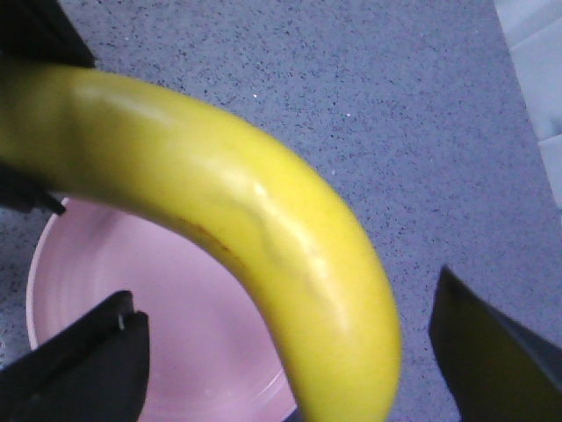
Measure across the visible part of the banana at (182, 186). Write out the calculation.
Actual size ~ 12.7 cm
Edge pixels: (37, 63), (399, 371)
Apparent size = sqrt((399 - 37)**2 + (371 - 63)**2) = 475 px
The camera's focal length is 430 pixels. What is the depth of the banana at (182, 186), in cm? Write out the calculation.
Depth = focal length * actual size / apparent size = 430 * 12.7 / 475 = 11.5 cm
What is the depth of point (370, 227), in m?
0.377
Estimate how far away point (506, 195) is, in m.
0.468
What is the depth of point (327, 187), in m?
0.122
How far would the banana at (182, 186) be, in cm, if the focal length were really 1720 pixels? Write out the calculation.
Depth = focal length * actual size / apparent size = 1720 * 12.7 / 475 = 46.0 cm
